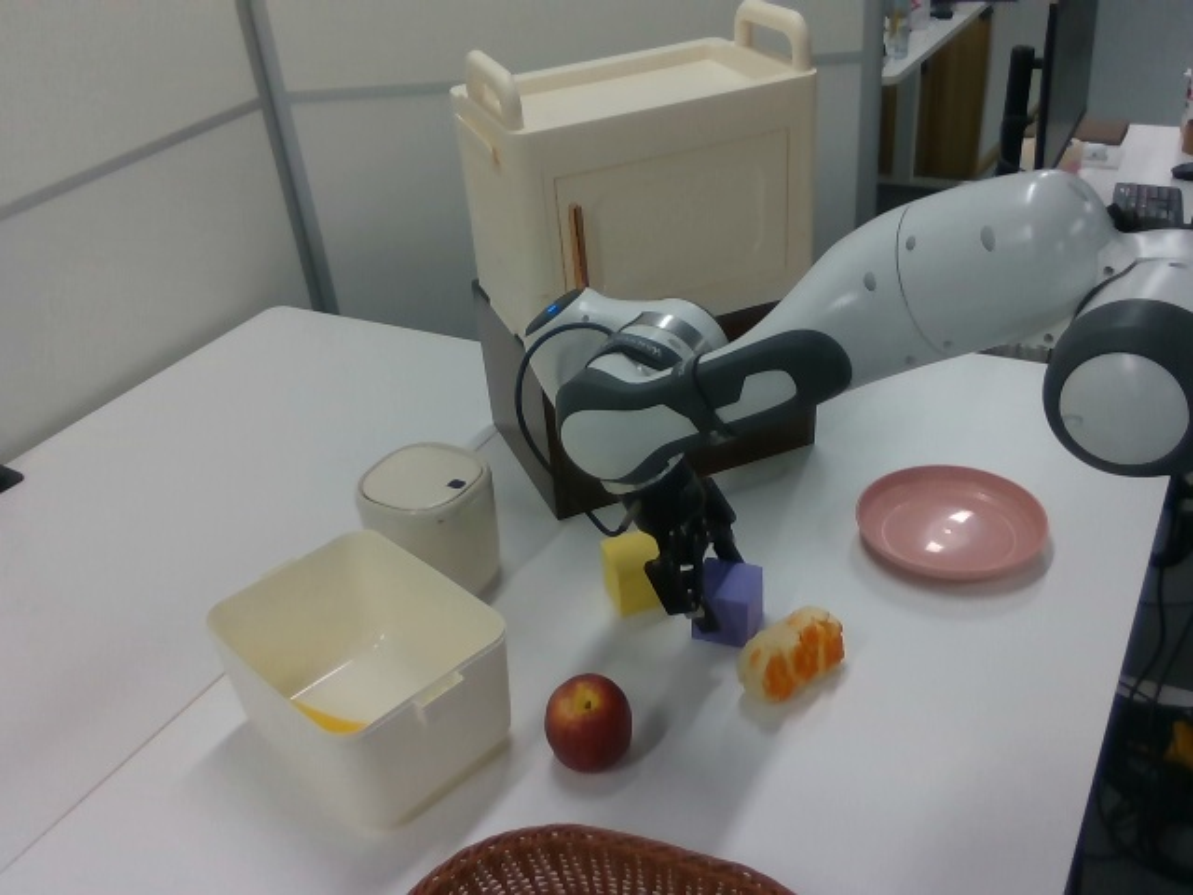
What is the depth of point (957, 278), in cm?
71.2
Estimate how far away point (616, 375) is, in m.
0.87
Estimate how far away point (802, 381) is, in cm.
77.7
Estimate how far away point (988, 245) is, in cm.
69.7
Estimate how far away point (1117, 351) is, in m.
0.62
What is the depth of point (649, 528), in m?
1.05
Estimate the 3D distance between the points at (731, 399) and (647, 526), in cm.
27.3
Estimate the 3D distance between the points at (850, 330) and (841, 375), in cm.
3.1
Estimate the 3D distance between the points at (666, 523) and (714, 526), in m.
0.08
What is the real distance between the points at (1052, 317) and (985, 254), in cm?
6.2
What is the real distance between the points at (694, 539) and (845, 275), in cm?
37.1
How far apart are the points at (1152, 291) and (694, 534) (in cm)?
50.6
